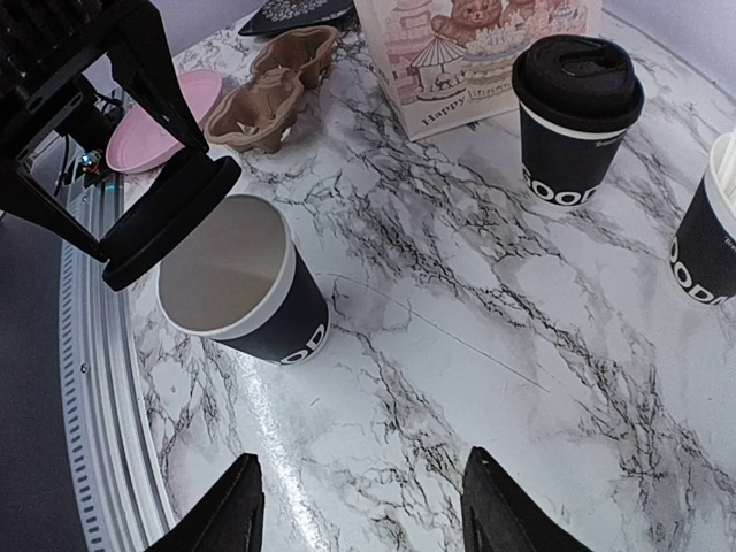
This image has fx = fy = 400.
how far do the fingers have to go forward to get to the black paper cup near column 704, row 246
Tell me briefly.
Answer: 10.7 centimeters more.
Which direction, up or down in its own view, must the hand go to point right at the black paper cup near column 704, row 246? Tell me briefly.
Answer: Go up to aim at the black paper cup near column 704, row 246.
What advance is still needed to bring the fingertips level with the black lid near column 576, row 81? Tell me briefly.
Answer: 15.9 centimeters from the fingertips.
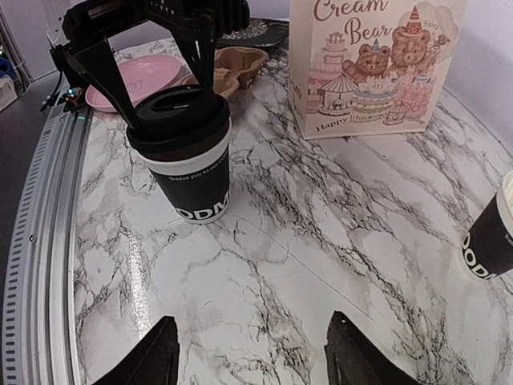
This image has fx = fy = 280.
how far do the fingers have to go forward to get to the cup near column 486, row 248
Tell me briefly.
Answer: 9.2 centimeters more.
